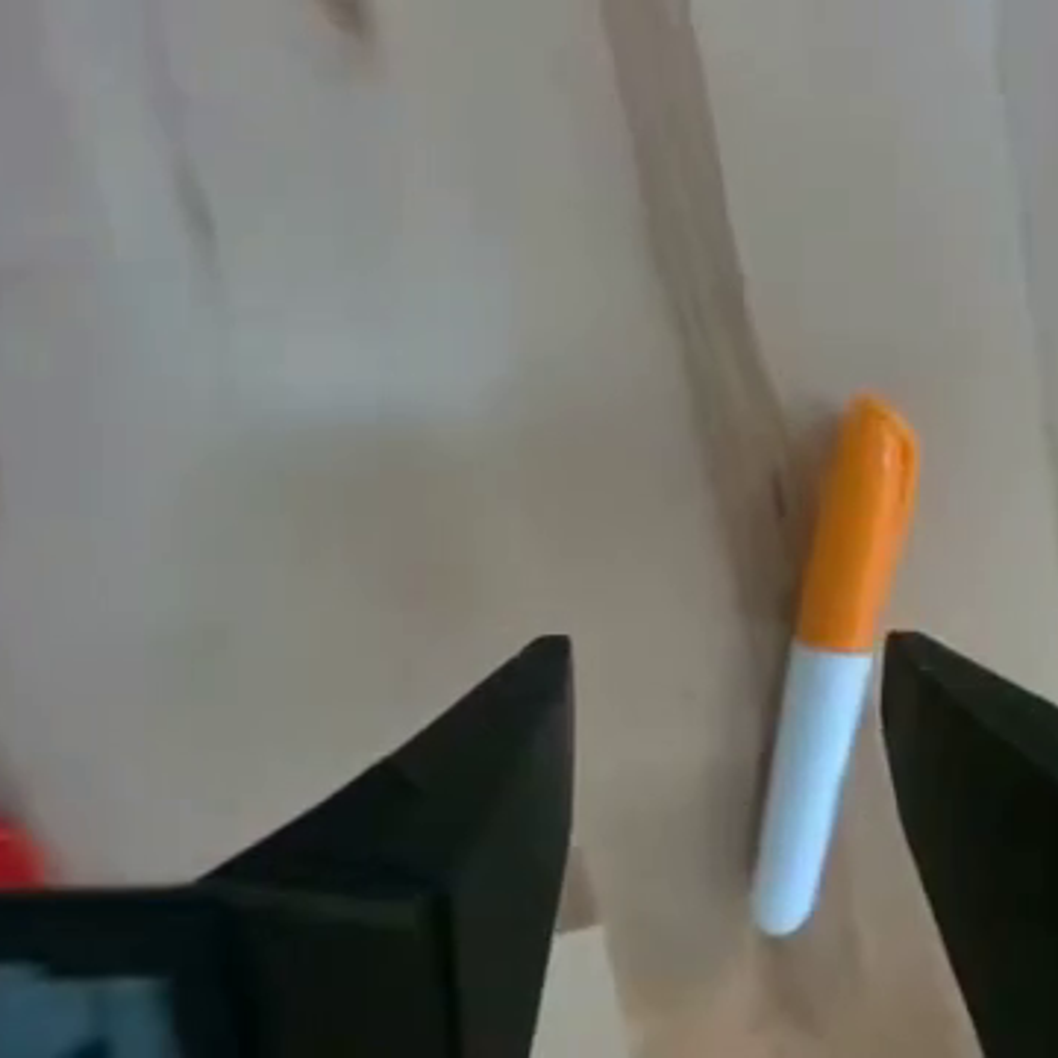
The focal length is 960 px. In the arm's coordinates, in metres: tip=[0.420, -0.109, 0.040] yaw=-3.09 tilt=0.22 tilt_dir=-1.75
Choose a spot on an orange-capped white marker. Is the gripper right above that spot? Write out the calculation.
Orange-capped white marker: at (868, 501)
Going straight down, the gripper lands at: (706, 602)
Gap right in the image ≈ 0.023 m
Gap up in the image ≈ 0.018 m
Image right, in the arm's axes = (cos(yaw), sin(yaw)) = (cos(-3.09), sin(-3.09)) = (-0.999, -0.052)
Image up, in the arm's axes = (-sin(yaw), cos(yaw)) = (0.052, -0.999)
Move = gap right × image right + gap up × image up = 0.023 × (-0.999, -0.052) + 0.018 × (0.052, -0.999) = (-0.022, -0.019) m
Goal = tip + move = (0.420, -0.109) + (-0.022, -0.019) = (0.398, -0.128) m
Distance to move = √((-0.022)² + (-0.019)²) = 0.029 m
Lined up (within 0.02 m)? 0.029 ≥ 0.02, so no
